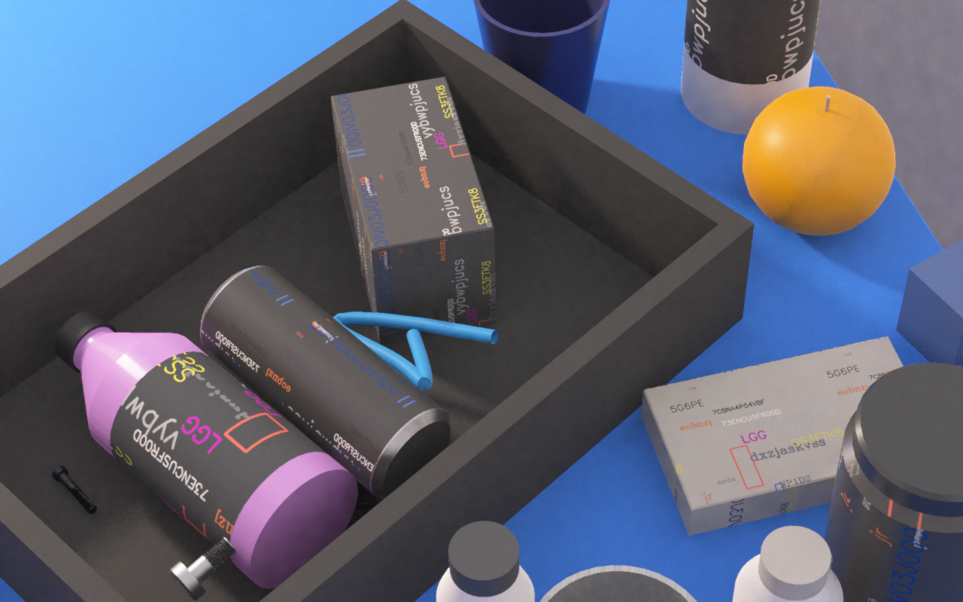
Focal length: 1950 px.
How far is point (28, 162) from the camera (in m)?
1.149
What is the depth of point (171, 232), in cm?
106.2
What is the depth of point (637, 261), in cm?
107.8
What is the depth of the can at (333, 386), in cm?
98.6
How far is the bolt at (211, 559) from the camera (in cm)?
90.0
